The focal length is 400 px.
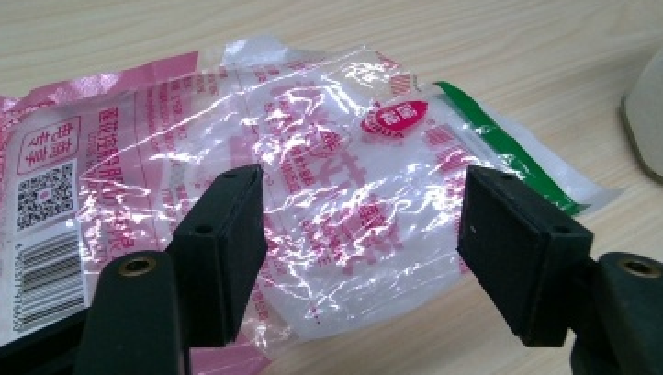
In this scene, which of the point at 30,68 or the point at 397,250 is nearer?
the point at 397,250

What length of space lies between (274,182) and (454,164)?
2.73 inches

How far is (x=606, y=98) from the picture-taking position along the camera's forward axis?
0.777ft

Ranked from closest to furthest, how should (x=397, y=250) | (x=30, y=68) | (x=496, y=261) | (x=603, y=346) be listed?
1. (x=603, y=346)
2. (x=496, y=261)
3. (x=397, y=250)
4. (x=30, y=68)

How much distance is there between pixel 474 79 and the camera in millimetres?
240

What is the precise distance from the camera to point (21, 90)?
0.701 ft

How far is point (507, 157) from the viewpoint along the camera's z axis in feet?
0.493

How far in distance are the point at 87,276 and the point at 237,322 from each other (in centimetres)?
7.8

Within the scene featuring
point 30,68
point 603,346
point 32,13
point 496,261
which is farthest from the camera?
point 32,13

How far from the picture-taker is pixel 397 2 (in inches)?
11.40

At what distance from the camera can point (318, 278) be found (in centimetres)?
13.4

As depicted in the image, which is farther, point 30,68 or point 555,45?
point 555,45

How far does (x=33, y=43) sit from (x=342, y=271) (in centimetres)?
23.7

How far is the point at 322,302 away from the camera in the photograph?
13.0 centimetres

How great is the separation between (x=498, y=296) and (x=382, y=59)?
127mm

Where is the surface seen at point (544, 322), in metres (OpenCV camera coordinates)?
(0.043, 0.027, 0.078)

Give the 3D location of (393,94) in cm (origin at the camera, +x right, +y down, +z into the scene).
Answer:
(2.8, -4.1, 17.9)

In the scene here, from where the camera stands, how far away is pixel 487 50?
260 millimetres

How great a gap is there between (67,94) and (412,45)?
196mm

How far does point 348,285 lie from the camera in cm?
13.2

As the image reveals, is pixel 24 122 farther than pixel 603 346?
Yes

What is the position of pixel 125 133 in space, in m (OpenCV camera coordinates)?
(-0.080, -0.021, 0.156)

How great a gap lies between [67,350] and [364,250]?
9.1cm
